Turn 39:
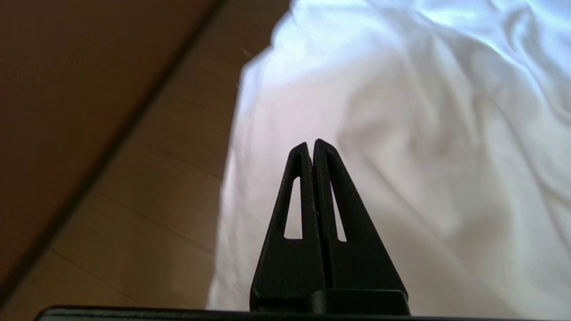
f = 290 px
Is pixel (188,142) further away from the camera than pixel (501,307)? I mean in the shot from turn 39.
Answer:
yep
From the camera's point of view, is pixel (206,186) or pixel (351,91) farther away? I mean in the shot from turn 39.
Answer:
Of the two, pixel (351,91) and pixel (206,186), the farther is pixel (206,186).
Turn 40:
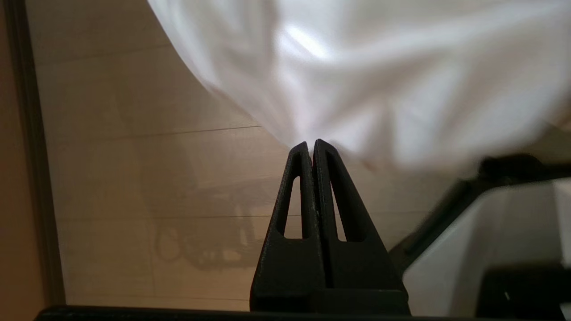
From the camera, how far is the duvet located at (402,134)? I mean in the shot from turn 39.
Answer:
The duvet located at (402,134) lies at roughly 22.8 cm from the camera.
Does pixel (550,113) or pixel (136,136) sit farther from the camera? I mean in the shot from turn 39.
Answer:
As for pixel (550,113) and pixel (136,136), the farther away is pixel (136,136).
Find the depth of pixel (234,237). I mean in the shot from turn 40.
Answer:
The distance from the camera to pixel (234,237) comes out to 67.1 cm.
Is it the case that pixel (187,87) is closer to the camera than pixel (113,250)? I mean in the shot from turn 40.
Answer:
yep
